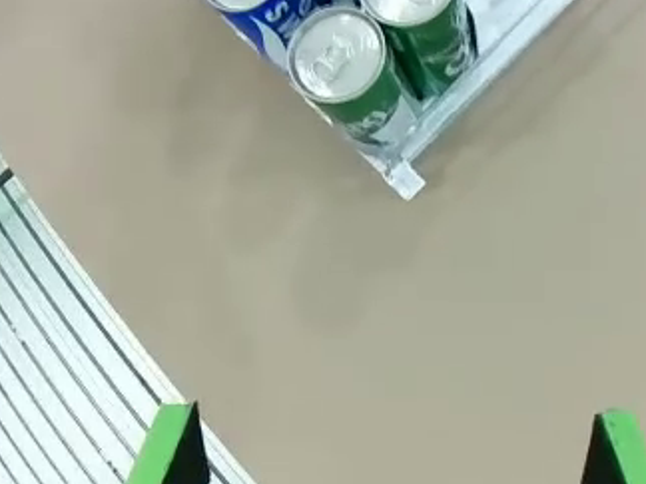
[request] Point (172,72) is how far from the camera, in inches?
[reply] 21.5 inches
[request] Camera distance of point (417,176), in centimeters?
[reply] 47.5 centimeters
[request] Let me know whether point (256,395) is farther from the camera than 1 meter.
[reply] nope
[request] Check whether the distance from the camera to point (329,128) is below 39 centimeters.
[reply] nope
